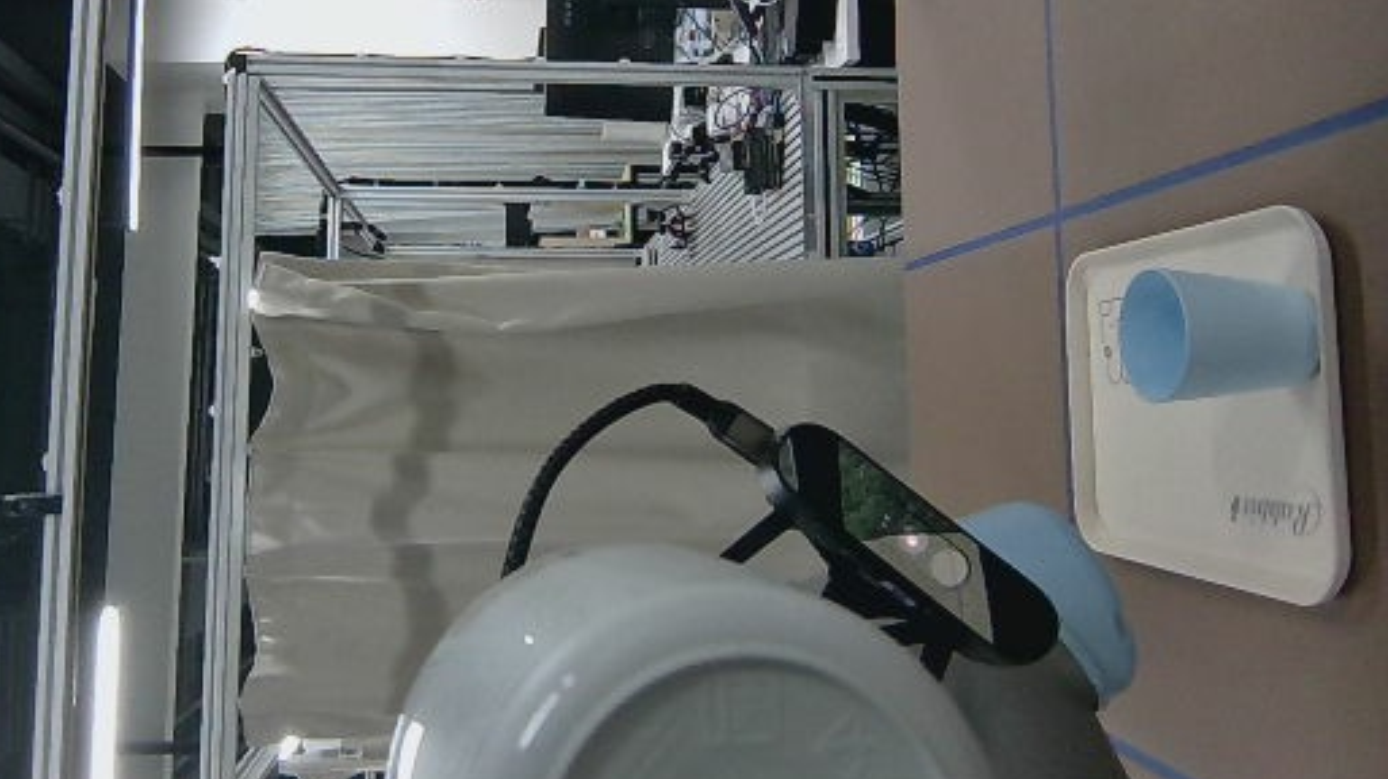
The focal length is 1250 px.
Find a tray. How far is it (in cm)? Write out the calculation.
Location: (1221, 490)
Edge pixels: (1195, 227), (1216, 584)
Span in pixels = sqrt((1216 - 1195)**2 + (584 - 227)**2) = 358 px
Actual span ~ 22.3 cm
Depth = focal length * actual span / span in pixels = 1250 * 22.3 / 358 = 77.9 cm
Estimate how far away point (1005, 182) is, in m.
1.128
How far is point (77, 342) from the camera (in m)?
1.337
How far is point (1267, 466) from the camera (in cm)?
72.7
